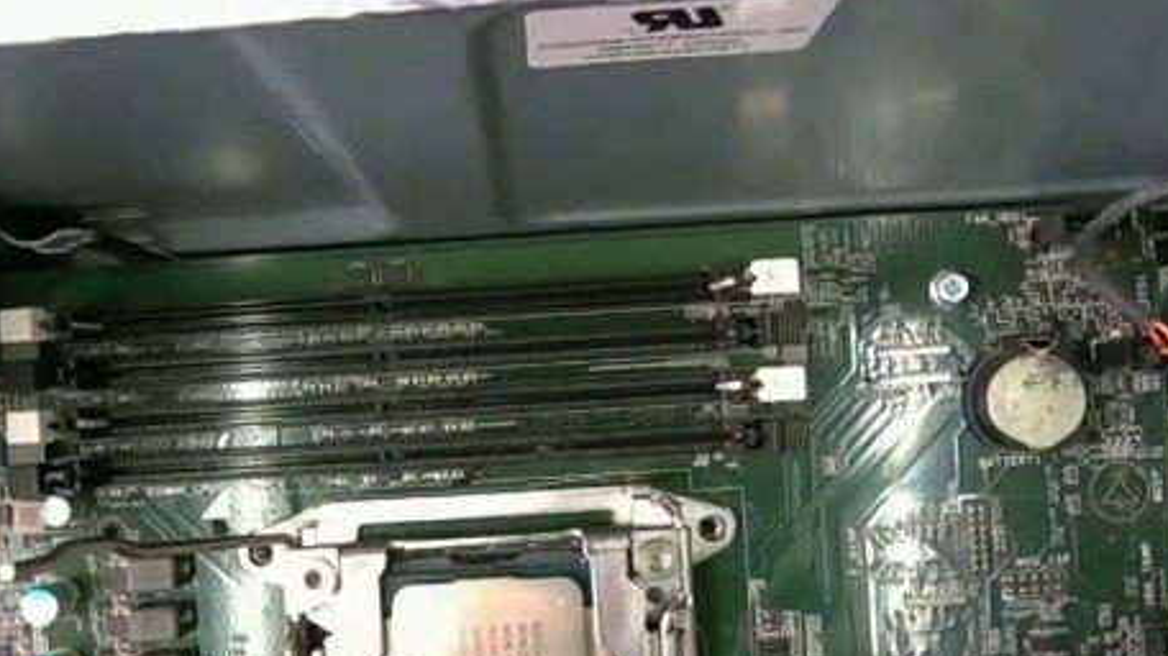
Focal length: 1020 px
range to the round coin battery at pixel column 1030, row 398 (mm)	203
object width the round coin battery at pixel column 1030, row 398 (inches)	1
